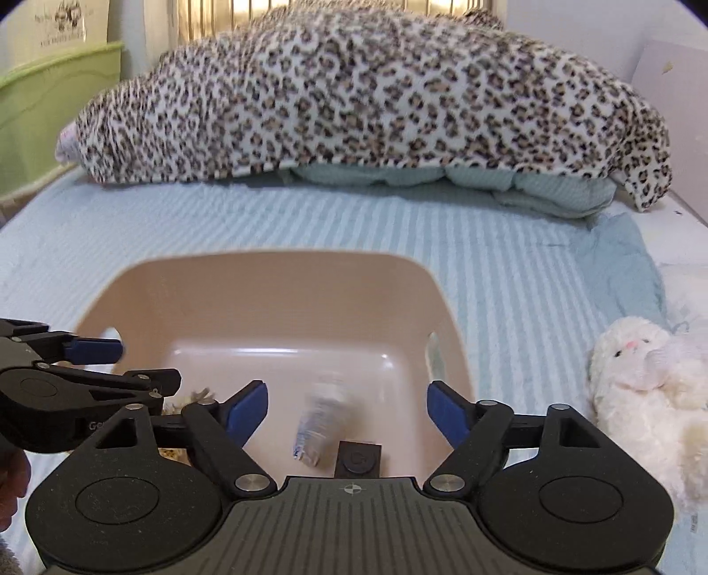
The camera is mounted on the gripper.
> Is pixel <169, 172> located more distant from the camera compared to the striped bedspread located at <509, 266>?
yep
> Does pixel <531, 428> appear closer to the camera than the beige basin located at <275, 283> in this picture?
yep
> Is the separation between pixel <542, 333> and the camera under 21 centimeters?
nope
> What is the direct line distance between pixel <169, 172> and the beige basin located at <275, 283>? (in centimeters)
approximately 53.4 centimeters
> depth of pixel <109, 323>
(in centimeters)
approximately 24.2 centimeters
